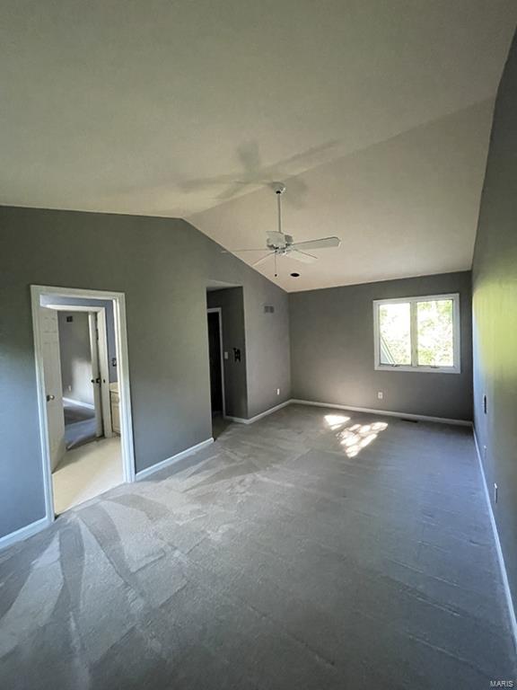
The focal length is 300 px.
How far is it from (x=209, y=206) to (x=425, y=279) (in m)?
3.69

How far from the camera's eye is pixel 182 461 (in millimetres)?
3770

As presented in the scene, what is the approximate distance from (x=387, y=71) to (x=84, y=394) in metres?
7.29

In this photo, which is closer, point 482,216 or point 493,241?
point 493,241

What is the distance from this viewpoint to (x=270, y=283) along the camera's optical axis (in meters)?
5.84

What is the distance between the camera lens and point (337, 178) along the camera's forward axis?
9.30ft

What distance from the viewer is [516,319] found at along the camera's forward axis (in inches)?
55.0

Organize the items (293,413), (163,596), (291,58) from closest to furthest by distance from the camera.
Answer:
1. (291,58)
2. (163,596)
3. (293,413)

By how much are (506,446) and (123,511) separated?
9.93 feet

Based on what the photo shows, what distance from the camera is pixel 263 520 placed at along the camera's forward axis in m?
2.54

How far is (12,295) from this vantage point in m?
2.38

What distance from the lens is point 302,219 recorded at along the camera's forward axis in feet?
11.7

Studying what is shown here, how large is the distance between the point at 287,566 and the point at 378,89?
3.02 metres

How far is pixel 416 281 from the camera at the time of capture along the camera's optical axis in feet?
16.5

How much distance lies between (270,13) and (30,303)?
2.52 metres

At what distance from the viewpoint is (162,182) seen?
101 inches

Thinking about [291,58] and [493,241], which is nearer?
[291,58]

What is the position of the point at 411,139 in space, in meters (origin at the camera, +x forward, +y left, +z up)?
(2.30, -1.18, 1.58)

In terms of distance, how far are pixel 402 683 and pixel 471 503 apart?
1835mm

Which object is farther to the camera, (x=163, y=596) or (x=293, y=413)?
(x=293, y=413)

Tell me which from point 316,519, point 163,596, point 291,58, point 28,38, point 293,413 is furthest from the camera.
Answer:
point 293,413

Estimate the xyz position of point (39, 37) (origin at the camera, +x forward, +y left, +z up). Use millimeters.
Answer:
(1099, 806, 1128)

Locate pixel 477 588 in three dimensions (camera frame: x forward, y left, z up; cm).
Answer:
(183, -134, -148)
